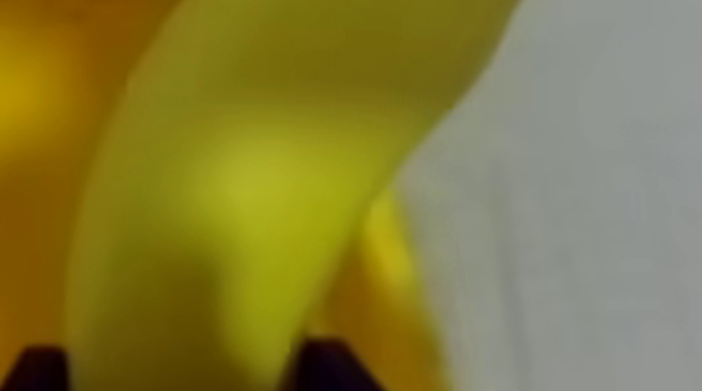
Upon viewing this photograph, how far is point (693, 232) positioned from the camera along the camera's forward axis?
1.070 ft

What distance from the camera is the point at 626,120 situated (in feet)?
1.074

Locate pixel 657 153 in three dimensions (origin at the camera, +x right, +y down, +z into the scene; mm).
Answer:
(106, -14, 326)

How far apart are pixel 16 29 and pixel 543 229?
194 mm

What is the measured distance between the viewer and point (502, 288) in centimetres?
33.5

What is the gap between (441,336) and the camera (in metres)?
0.338

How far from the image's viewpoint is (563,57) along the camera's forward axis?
329 mm

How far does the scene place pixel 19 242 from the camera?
0.329 metres

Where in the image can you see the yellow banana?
[306, 161]

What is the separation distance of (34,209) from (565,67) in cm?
19.0

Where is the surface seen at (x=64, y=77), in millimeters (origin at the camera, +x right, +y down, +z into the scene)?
(-99, -41, 330)

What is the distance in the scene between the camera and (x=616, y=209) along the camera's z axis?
12.96 inches

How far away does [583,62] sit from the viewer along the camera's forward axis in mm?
328
